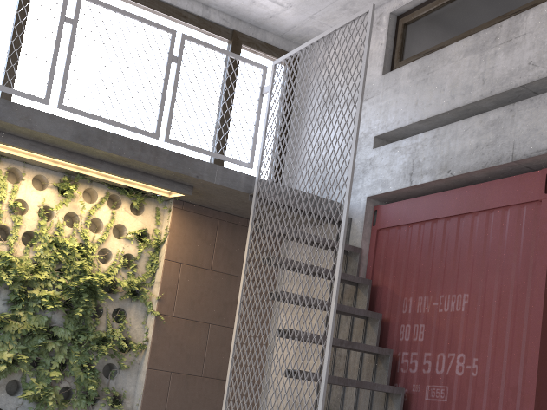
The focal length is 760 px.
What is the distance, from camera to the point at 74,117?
22.6ft

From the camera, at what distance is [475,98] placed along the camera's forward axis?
5921 millimetres

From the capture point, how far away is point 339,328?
21.7ft

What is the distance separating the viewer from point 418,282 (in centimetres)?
609

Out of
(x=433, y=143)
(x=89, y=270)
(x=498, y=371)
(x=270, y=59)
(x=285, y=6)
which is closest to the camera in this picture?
(x=498, y=371)

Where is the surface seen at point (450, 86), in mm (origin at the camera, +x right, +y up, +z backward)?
(1394, 925, -6208)

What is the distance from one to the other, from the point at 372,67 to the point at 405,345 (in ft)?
8.74

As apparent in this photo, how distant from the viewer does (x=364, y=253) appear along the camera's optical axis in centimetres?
667

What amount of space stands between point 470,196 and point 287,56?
1.93 meters

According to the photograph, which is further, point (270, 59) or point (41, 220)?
point (270, 59)

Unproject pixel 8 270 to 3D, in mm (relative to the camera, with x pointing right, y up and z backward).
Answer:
(-2189, -542, -6179)

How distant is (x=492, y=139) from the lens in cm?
565

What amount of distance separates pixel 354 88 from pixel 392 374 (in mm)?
2797

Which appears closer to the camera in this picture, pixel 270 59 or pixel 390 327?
pixel 390 327

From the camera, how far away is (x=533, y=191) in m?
5.32

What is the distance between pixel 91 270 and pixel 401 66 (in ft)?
10.8

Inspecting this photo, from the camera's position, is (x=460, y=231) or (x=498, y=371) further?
(x=460, y=231)

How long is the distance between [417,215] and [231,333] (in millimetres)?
2138

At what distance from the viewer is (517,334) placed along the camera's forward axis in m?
5.12

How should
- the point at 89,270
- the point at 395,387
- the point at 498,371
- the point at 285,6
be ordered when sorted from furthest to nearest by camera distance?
the point at 285,6 > the point at 89,270 > the point at 395,387 > the point at 498,371

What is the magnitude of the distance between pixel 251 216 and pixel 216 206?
2.90ft

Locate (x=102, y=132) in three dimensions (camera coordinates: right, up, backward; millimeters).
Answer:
(-1322, 557, -5931)

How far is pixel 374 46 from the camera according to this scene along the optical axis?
7283mm
